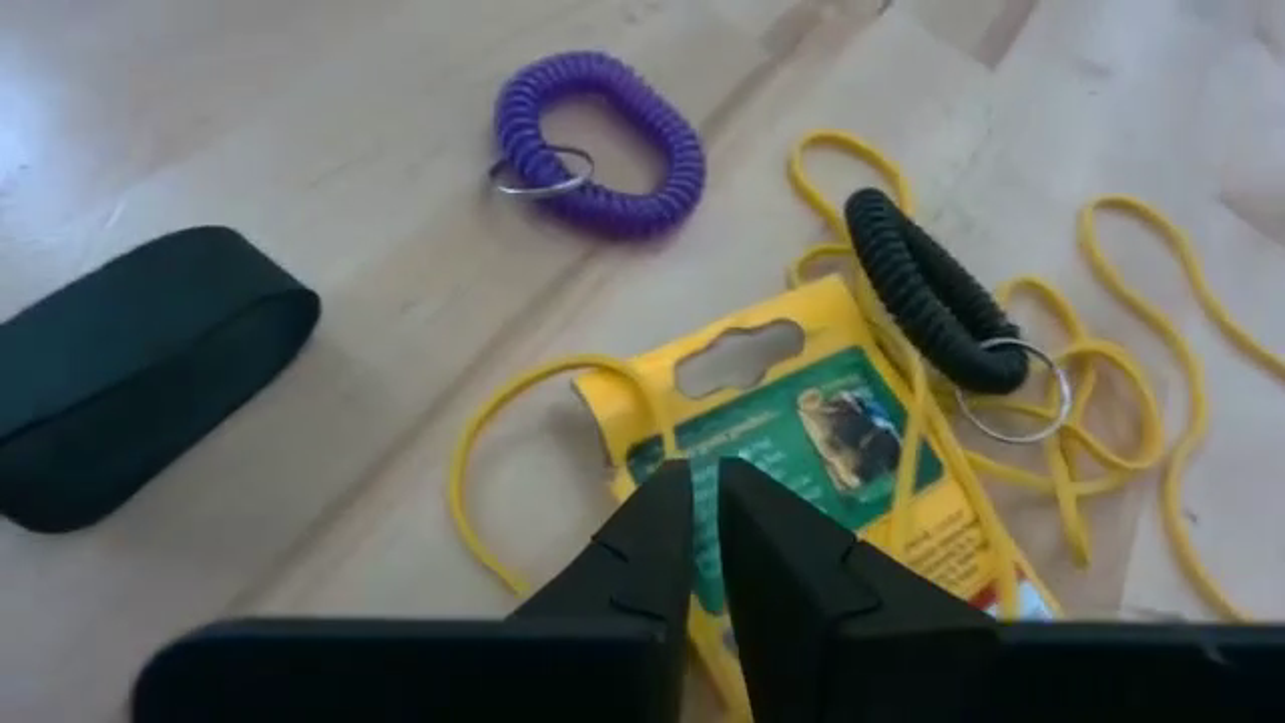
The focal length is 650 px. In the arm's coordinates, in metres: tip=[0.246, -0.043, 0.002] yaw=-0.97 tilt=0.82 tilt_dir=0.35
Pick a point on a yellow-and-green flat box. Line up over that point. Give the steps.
Yellow-and-green flat box: pixel (824, 452)
Spot straight below the gripper: (673, 508)
Error right in the image ~ 0.028 m
Error up in the image ~ 0.010 m
Image right, in the arm's axes = (cos(yaw), sin(yaw)) = (cos(-0.97), sin(-0.97)) = (0.565, -0.825)
Image up, in the arm's axes = (-sin(yaw), cos(yaw)) = (0.825, 0.565)
Move = error right * image right + error up * image up = 0.028 * (0.565, -0.825) + 0.010 * (0.825, 0.565) = (0.024, -0.017) m
Goal = tip + move = (0.246, -0.043) + (0.024, -0.017) = (0.270, -0.060) m
Length of the move = sqrt(0.024**2 + (-0.017)**2) = 0.029 m
Lined up to begin with (within 0.02 m)? 0.029 >= 0.02, so no
